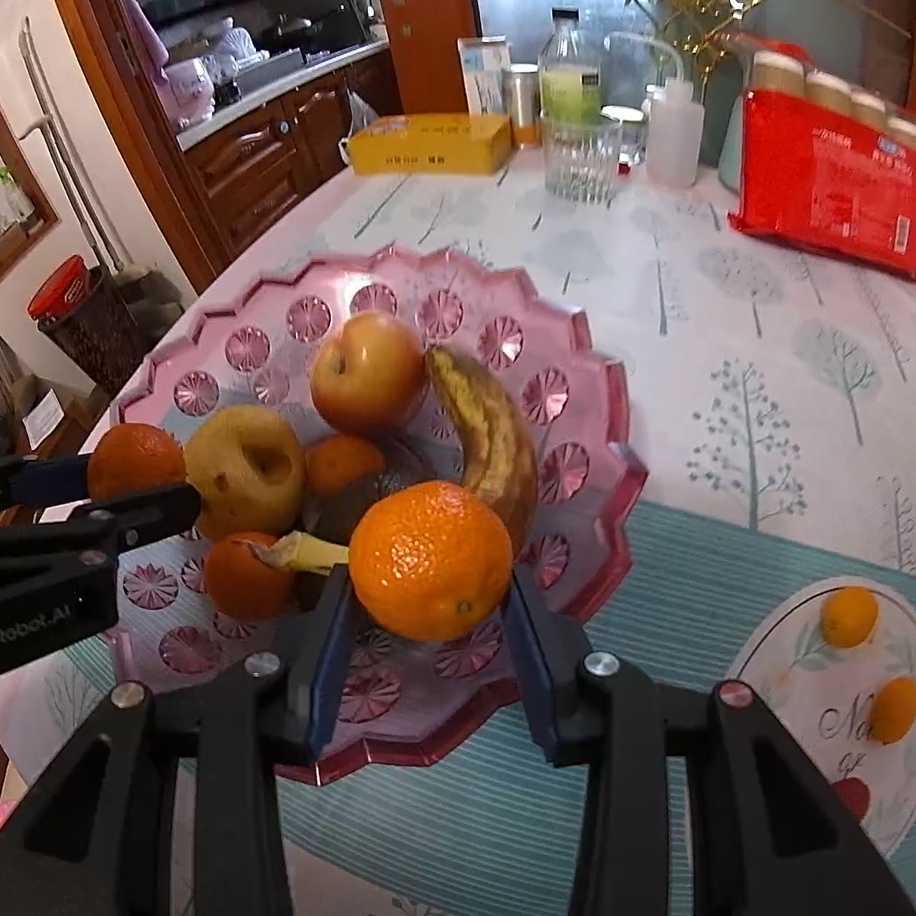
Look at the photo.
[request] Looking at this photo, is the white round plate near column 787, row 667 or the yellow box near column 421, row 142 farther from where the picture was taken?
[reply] the yellow box
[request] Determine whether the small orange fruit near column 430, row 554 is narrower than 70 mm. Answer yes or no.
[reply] yes
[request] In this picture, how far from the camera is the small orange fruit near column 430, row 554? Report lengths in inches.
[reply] 3.9 in
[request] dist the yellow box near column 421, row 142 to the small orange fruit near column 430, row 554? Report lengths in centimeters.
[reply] 50.0 cm
